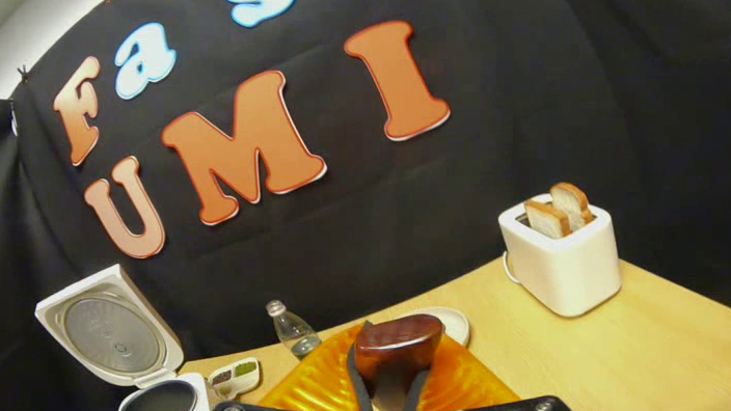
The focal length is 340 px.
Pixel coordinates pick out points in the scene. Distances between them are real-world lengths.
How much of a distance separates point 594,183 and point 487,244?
0.352m

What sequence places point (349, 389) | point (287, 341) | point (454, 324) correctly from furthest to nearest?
point (454, 324) > point (287, 341) > point (349, 389)

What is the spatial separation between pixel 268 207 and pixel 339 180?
7.28 inches

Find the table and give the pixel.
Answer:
(651, 375)

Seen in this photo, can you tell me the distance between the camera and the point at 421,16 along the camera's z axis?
675 millimetres

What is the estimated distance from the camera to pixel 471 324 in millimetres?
546

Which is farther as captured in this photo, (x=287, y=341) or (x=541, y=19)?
(x=541, y=19)

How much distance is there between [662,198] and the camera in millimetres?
601

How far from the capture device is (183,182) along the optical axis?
29.88 inches

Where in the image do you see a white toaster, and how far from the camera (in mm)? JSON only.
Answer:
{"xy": [561, 256], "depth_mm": 382}

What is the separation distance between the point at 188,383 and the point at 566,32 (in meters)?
1.205

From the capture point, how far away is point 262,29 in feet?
2.229

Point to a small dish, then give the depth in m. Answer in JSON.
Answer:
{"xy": [235, 377], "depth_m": 0.655}

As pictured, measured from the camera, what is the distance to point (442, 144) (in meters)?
0.741

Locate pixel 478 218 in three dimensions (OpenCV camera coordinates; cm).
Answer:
(27.1, 3.9, 77.5)

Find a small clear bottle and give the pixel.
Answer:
(292, 327)

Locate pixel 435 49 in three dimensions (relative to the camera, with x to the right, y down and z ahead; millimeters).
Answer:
(163, -414, 693)

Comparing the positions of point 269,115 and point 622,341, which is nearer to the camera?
point 622,341

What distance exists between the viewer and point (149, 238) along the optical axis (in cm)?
80.4

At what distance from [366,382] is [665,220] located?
0.935 metres

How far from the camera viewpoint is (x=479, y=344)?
48.3cm
